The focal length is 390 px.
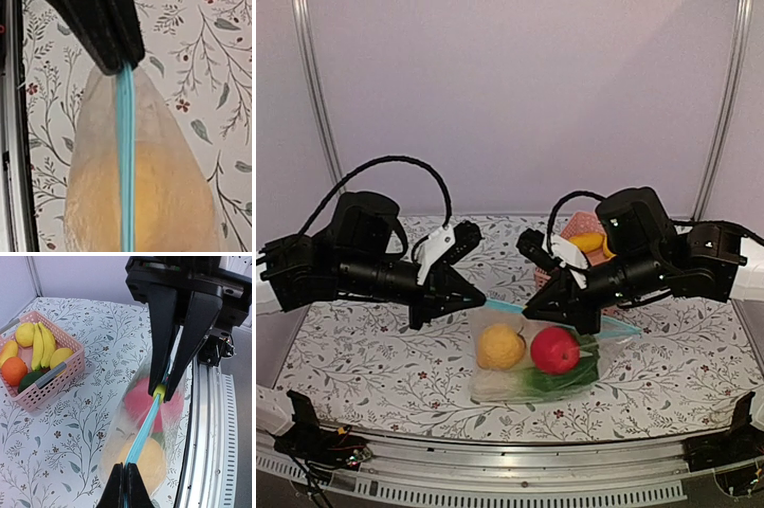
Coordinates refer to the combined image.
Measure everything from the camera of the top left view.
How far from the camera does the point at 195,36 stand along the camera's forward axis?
17.56 inches

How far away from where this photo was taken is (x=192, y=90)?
413mm

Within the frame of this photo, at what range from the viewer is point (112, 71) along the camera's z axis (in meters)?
0.110

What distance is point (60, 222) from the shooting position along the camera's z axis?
362 mm

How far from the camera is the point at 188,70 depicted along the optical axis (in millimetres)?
426

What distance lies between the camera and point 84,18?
0.332 feet

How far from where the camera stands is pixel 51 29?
0.472 m

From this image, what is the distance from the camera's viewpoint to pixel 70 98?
42.3cm

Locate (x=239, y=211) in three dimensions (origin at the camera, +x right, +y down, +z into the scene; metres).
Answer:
(0.108, 0.083, 0.350)

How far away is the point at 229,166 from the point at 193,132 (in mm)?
51

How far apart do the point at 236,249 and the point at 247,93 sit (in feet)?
0.552

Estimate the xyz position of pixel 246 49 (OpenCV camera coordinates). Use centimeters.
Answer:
(14.2, -8.9, 43.2)

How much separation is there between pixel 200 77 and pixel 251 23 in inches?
4.15
